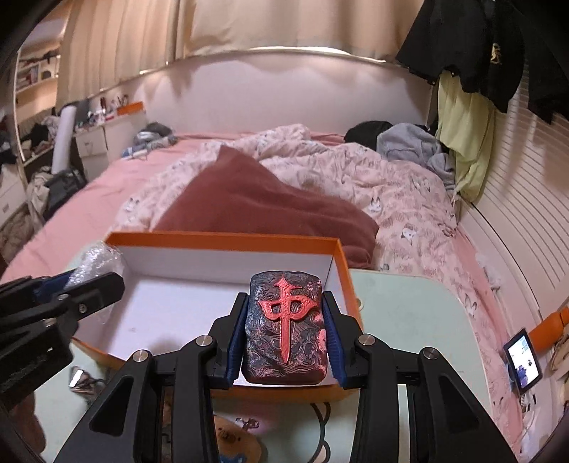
- How far is the red character at <285, 326> from where the picture was taken?
- 9.3cm
- Where in the image do you see an orange box, and how far from the camera (in cm)?
- <228, 238>, 19.1cm
- For the pale green table at <413, 321> and the surface at <173, 193>, whose distance to the camera is larger?
- The surface at <173, 193>
